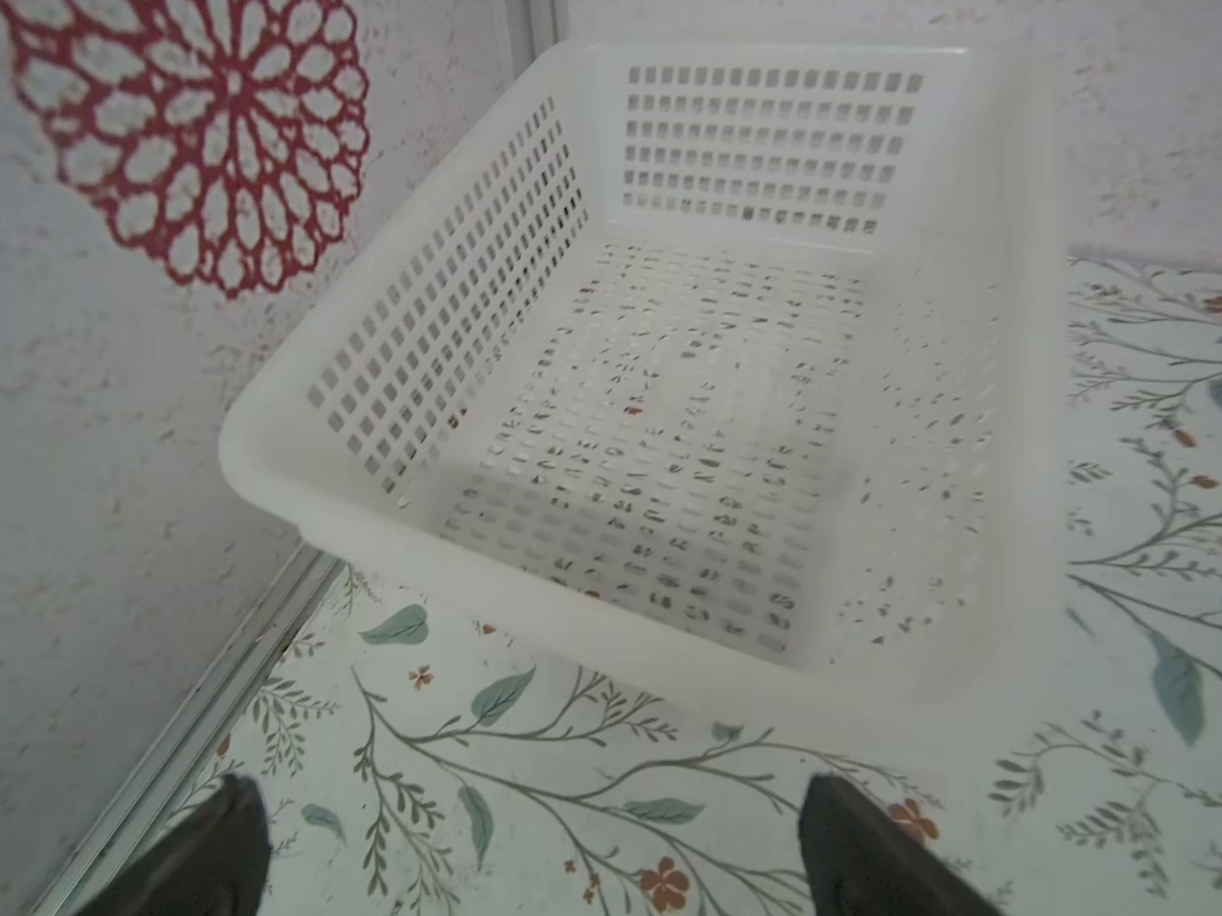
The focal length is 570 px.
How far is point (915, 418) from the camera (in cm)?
23.3
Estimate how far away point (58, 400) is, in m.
0.238
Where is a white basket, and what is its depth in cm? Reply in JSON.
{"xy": [269, 424], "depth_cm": 21.1}
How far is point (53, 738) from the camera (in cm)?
26.4
